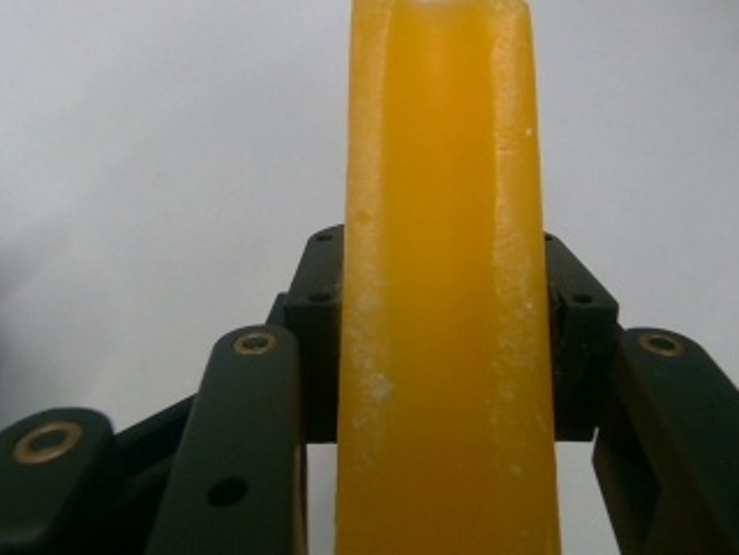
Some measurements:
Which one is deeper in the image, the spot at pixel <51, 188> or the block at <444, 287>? The spot at pixel <51, 188>.
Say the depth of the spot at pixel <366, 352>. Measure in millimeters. Approximately 77 millimeters.
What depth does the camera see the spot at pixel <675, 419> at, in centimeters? Somewhere near 6 centimeters.
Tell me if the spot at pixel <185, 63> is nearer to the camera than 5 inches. No.
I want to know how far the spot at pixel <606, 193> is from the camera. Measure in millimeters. It's about 232 millimeters away.
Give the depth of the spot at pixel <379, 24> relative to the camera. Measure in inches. Approximately 4 inches.
